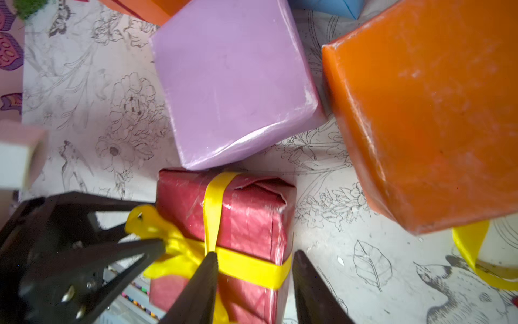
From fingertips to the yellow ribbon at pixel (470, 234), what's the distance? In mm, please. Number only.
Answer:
193
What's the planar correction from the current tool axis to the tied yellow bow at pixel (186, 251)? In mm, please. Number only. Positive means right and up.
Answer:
[-63, -57]
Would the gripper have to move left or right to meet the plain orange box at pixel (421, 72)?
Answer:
right
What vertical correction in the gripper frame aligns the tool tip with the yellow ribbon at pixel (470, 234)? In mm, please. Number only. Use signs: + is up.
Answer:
-35
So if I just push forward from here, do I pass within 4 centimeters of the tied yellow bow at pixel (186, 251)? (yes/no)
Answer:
No.
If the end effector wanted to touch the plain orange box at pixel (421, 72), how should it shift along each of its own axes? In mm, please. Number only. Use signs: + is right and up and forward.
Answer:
[97, 82, 55]
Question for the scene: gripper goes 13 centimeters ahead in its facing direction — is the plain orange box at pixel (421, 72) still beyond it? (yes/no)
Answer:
No.
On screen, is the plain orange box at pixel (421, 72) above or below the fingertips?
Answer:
Above.
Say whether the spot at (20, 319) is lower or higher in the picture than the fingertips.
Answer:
Lower.
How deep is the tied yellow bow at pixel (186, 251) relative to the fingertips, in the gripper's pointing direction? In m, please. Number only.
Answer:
0.050
